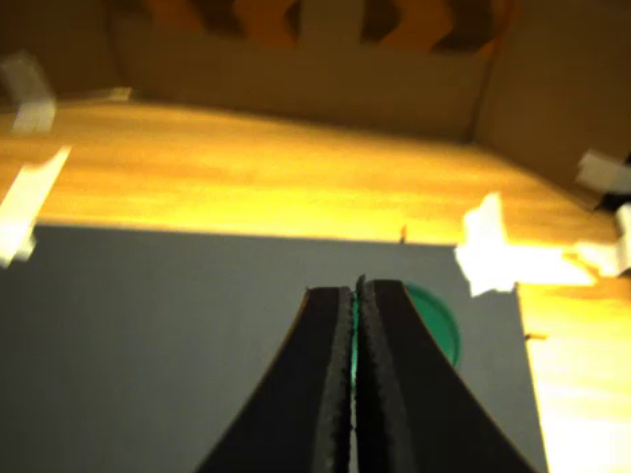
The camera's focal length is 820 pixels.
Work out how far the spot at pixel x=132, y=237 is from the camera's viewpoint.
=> Depth: 0.448 m.
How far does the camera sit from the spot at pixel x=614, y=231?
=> Close to 0.466 m.
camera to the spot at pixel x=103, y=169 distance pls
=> 0.473 m, roughly.
